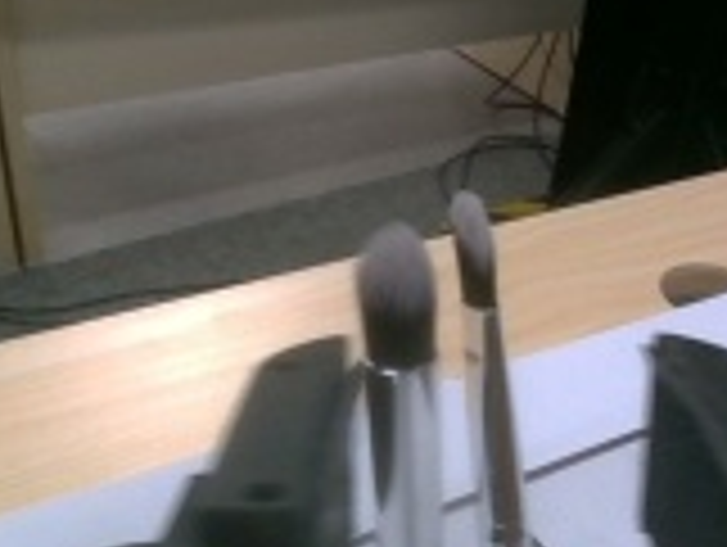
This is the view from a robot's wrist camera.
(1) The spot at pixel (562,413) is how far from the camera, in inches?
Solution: about 12.2 in
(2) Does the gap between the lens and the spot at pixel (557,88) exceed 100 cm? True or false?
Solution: true
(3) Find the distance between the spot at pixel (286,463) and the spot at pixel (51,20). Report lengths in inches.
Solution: about 53.0 in
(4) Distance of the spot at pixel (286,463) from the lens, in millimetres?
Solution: about 83 mm
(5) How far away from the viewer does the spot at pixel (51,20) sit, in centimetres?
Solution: about 132.2 cm
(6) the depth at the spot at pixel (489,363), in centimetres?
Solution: about 11.9 cm
